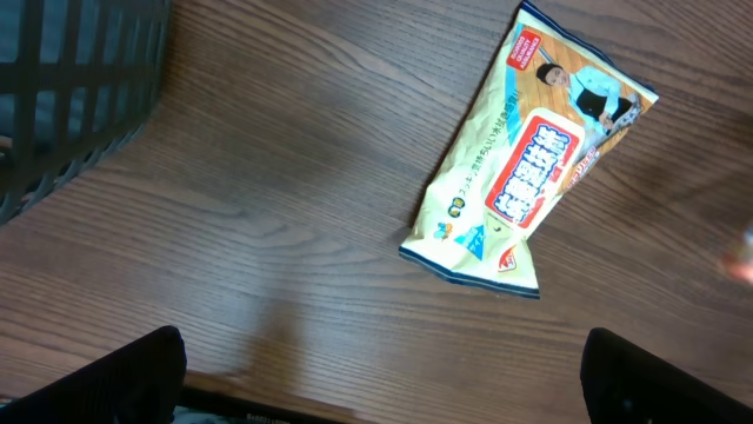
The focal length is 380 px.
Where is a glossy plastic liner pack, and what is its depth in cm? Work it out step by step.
Position in the image: (558, 106)
Edge pixels: (466, 284), (591, 47)
Size in the image = √((591 - 466)² + (284 - 47)²) = 268 px
Physical size ≈ 22.5 cm
Depth = focal length · physical size / size in the image = 380 · 22.5 / 268 = 31.9 cm
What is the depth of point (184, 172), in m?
0.316
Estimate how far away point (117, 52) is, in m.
0.192
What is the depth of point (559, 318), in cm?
41.7
